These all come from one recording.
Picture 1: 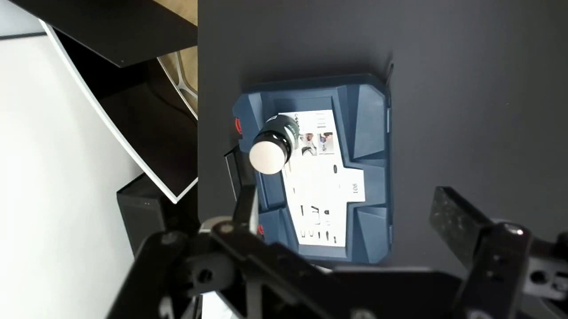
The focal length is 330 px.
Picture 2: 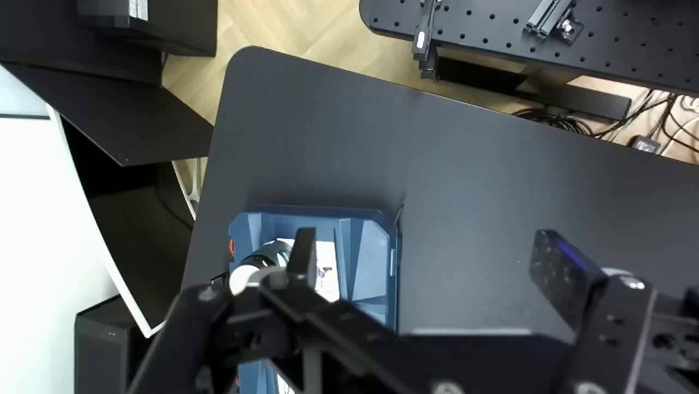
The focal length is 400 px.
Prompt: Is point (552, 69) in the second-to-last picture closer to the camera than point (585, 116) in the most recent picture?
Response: yes

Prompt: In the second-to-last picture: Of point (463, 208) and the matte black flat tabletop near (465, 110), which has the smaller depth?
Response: point (463, 208)

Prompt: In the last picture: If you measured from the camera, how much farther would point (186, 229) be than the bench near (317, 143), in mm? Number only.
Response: 902

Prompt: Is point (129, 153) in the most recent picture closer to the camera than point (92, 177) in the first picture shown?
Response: yes

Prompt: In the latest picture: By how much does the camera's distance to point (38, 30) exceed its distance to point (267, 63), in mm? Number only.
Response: 395

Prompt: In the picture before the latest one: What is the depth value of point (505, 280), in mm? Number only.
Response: 84

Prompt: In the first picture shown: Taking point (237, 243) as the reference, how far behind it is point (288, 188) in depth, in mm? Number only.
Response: 531

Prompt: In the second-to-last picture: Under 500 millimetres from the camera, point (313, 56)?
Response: no

